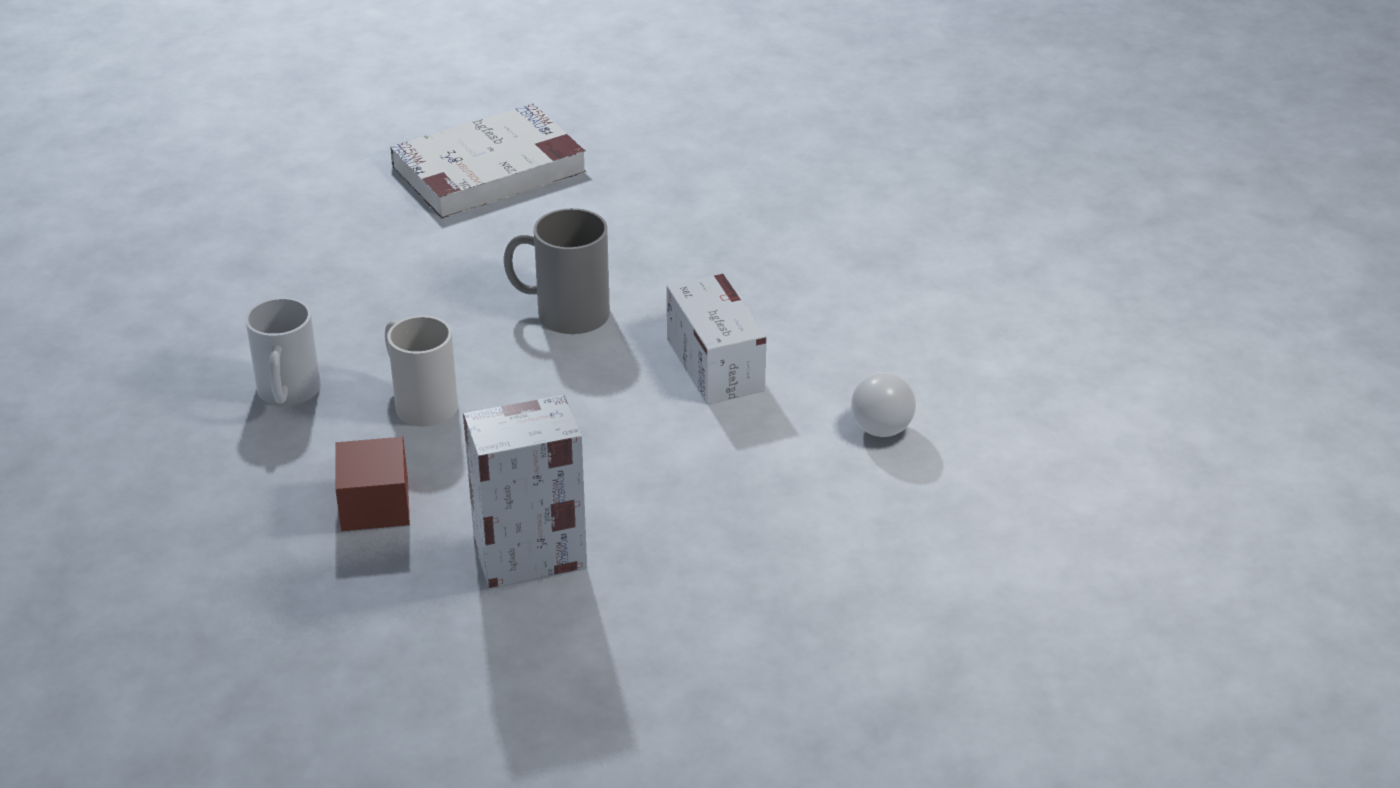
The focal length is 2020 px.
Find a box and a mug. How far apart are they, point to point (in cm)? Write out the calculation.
Box: pixel (371, 483), depth ≈ 194.3 cm
Mug: pixel (422, 369), depth ≈ 205.3 cm
Gap across the image ≈ 11.6 cm
Depth gap = 205.3 - 194.3 = 11.0 cm
Total distance = √(gap across the image² + depth gap²) = √(11.6² + 11.0²) = 16.0 cm
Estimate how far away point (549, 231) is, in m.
2.22
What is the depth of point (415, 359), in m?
2.04
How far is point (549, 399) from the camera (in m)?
1.87
